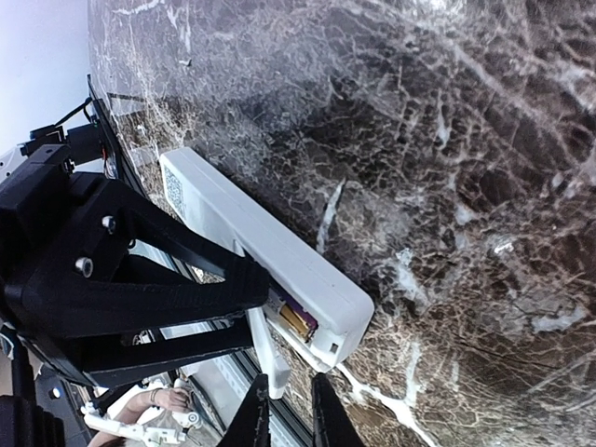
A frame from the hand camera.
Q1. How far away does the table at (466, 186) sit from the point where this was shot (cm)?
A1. 7 cm from the camera.

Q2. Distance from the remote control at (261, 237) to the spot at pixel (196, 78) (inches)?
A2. About 4 in.

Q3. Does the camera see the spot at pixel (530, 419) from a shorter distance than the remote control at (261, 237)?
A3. yes

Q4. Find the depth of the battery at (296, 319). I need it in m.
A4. The depth is 0.12 m.

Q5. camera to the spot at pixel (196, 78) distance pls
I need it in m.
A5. Approximately 0.16 m.

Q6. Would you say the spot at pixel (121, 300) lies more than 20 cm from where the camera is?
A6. no

